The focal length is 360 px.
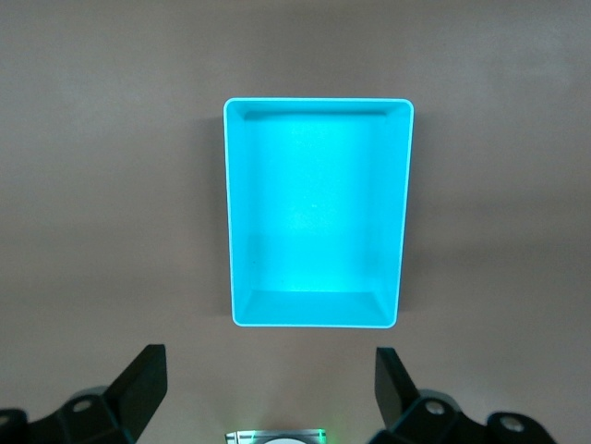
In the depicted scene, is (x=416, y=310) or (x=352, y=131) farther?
(x=416, y=310)

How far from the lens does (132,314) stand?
2.097 ft

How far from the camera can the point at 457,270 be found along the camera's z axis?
60.9cm

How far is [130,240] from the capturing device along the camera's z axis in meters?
0.605

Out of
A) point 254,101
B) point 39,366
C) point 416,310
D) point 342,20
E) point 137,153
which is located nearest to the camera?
point 254,101

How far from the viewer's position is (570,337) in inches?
25.07

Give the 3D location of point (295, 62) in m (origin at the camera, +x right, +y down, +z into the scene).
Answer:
(-0.004, -0.240, 0.532)

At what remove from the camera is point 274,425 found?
2.279ft

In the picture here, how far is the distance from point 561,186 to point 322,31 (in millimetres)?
451

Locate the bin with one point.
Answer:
[319,111]

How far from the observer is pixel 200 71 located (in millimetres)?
537

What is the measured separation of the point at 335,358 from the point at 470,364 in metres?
0.249

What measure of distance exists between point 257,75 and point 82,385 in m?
0.654

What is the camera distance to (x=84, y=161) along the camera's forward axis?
1.879 ft

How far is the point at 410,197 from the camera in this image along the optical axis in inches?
22.81

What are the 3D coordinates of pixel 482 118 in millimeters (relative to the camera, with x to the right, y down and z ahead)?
(285, -161, 547)

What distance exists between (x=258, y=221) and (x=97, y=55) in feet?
1.146

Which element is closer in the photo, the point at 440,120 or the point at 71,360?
the point at 440,120
